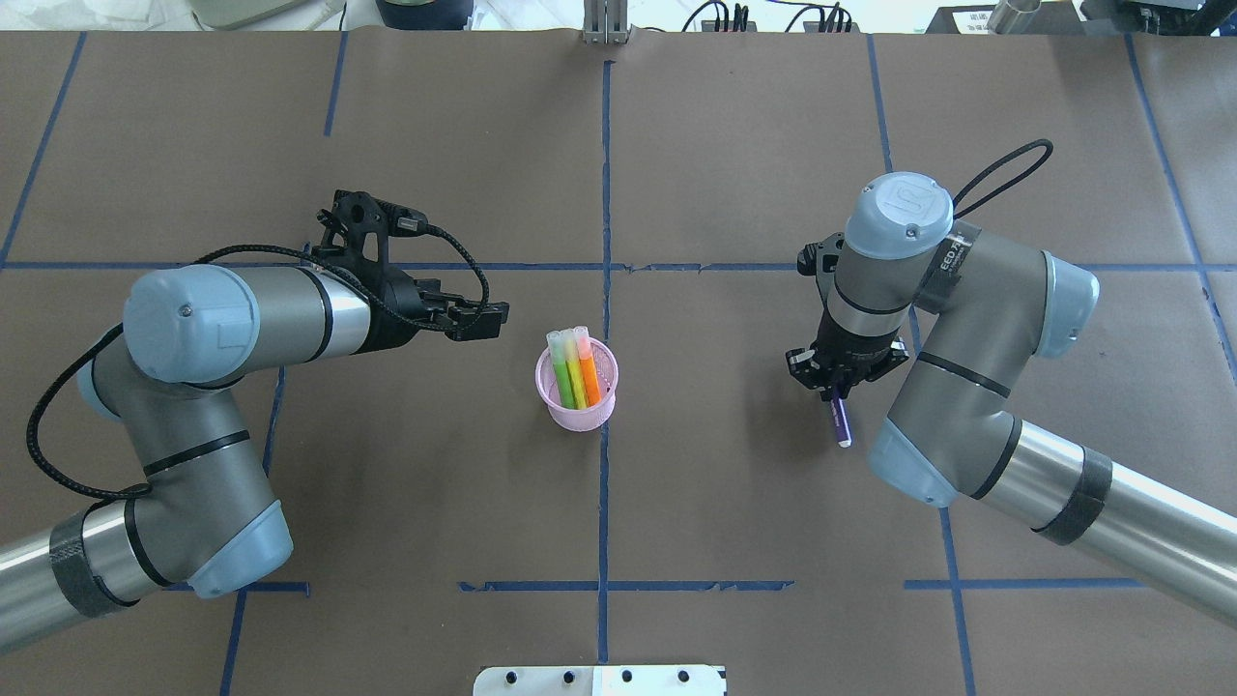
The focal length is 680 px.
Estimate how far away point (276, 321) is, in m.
0.469
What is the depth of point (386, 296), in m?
0.559
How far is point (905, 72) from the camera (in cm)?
101.8
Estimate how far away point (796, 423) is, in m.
0.823
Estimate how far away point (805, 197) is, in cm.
93.8
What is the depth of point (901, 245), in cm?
53.7
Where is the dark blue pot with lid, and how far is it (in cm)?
(397, 14), 111.1 cm
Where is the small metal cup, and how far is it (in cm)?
(1007, 16), 107.6 cm
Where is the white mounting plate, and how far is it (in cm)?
(492, 680), 71.0 cm
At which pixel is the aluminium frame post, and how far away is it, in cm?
(604, 21), 99.4 cm
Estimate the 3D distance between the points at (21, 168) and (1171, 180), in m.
1.606
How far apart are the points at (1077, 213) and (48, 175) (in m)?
1.423
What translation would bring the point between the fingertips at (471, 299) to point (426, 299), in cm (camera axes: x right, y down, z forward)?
-2.1, 0.7, -9.2
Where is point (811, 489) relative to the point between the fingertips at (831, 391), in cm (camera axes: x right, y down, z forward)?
-3.4, 11.3, -3.2
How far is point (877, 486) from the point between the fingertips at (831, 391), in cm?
12.3
